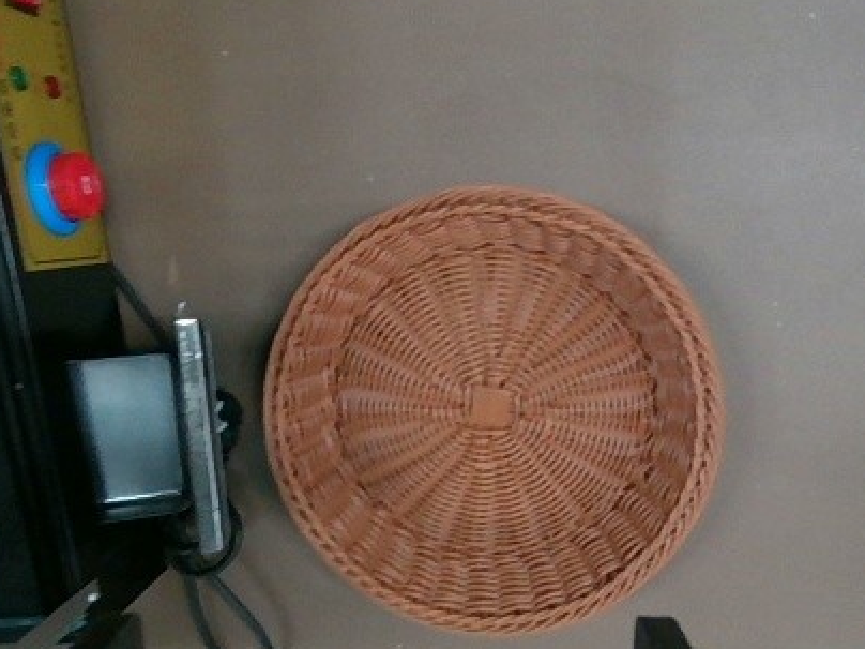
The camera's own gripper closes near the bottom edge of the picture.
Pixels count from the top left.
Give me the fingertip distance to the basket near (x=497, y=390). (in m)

0.403 m

